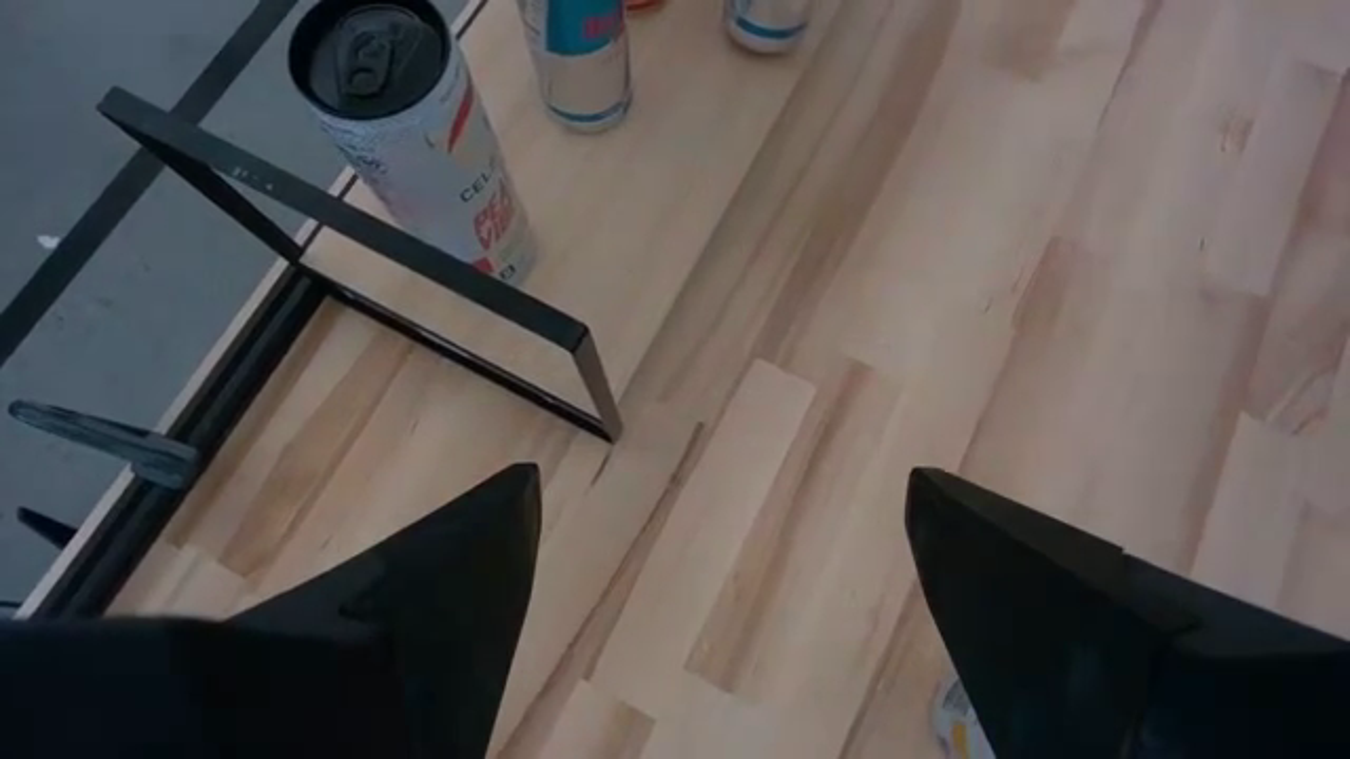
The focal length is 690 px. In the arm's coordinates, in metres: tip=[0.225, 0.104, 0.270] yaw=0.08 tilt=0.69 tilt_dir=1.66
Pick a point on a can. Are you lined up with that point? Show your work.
Can: pixel (382, 81)
Where the gripper would land, going straight down: (704, 591)
Error right in the picture ≈ -0.110 m
Error up in the picture ≈ 0.154 m
Picture right, in the arm's axes = (cos(yaw), sin(yaw)) = (cos(0.08), sin(0.08)) = (0.997, 0.080)
Picture up, in the arm's axes = (-sin(yaw), cos(yaw)) = (-0.080, 0.997)
Move = error right × picture right + error up × picture up = -0.110 × (0.997, 0.080) + 0.154 × (-0.080, 0.997) = (-0.122, 0.145) m
Goal = tip + move = (0.225, 0.104) + (-0.122, 0.145) = (0.103, 0.249) m
Length of the move = √((-0.122)² + 0.145²) = 0.189 m
Lined up (within 0.02 m)? 0.189 ≥ 0.02, so no
